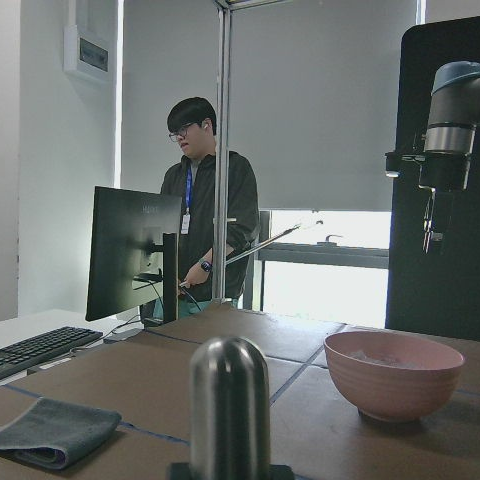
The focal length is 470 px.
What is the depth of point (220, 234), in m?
1.396
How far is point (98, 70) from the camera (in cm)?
266.8
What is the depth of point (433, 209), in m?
0.762
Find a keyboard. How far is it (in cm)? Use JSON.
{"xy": [0, 364], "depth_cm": 111.3}
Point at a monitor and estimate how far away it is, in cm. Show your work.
Pixel: (135, 224)
Opposite edges: (131, 307), (136, 191)
Size in the image = sqrt((136 - 131)^2 + (307 - 191)^2) = 116 px
True size ≈ 31.1 cm
Depth = focal length * true size / size in the image = 470 * 31.1 / 116 = 126.0 cm
